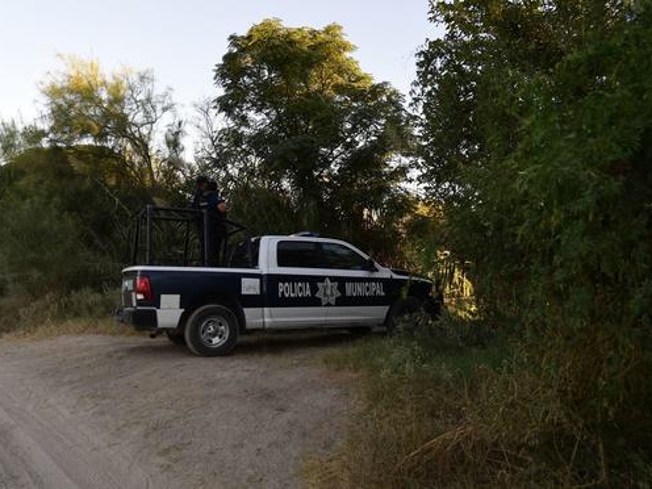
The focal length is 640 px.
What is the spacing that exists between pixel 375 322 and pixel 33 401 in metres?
5.35

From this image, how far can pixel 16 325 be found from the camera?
48.9 ft

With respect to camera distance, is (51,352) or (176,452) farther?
(51,352)

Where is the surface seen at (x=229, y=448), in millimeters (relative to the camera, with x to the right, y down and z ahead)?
(-818, 1730, 5387)

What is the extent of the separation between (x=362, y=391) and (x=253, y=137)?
10.6 m

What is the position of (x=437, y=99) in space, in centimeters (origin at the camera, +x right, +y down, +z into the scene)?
(115, -151, 664)

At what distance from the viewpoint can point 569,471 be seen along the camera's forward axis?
12.1ft

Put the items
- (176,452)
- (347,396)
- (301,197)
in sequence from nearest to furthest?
(176,452)
(347,396)
(301,197)

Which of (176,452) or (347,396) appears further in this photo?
(347,396)

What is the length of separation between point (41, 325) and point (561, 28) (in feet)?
40.3

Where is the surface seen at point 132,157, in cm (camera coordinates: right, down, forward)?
(-621, -280, 2035)

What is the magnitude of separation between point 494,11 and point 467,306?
3044mm

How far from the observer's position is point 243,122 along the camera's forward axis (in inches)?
645

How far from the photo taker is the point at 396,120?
13366 millimetres

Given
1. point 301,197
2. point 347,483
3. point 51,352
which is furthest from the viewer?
point 301,197

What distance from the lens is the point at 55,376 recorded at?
28.8ft

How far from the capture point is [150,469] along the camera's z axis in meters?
5.01

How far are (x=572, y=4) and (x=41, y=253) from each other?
14.1m

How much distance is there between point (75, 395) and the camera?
758 centimetres

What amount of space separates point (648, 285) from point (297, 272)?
723 cm

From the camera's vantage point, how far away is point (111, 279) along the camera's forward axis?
17137 mm

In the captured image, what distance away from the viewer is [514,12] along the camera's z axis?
6438 mm

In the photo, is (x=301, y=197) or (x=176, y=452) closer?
(x=176, y=452)
